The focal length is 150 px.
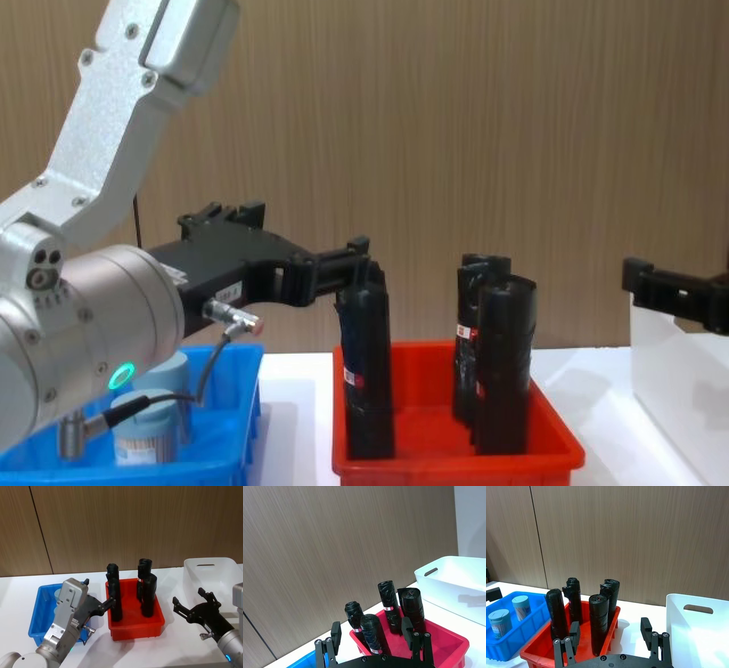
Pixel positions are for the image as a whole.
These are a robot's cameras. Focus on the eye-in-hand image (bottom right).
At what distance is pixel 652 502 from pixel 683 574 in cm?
27.5

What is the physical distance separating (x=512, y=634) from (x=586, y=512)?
46.9 centimetres

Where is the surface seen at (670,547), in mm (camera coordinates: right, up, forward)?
(224, 104, 523)

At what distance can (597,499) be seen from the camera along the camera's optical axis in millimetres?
542

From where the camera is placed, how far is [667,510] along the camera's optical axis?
48.6cm

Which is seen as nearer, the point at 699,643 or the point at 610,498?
the point at 699,643

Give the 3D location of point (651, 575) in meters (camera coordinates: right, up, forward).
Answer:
(0.174, 0.007, 0.578)

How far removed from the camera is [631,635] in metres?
0.458

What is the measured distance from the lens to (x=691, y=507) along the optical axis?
463mm

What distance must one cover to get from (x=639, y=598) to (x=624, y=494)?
400 mm

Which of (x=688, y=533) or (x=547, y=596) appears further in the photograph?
(x=688, y=533)

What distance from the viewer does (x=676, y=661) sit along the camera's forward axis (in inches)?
14.62

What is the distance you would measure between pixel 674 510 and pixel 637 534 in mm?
139

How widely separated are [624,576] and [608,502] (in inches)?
11.18

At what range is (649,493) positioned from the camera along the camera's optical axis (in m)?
0.485

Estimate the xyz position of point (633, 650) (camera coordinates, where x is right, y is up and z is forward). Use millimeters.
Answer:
(73, -201, 405)

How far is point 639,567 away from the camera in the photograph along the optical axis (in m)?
0.583

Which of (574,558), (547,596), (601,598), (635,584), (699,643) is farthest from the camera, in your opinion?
(574,558)

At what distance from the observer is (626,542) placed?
56.4cm

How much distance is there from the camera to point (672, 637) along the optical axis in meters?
0.444

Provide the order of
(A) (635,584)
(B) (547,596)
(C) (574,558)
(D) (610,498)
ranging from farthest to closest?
1. (C) (574,558)
2. (A) (635,584)
3. (D) (610,498)
4. (B) (547,596)

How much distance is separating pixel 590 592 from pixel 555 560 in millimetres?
225

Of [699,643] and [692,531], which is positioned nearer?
[699,643]
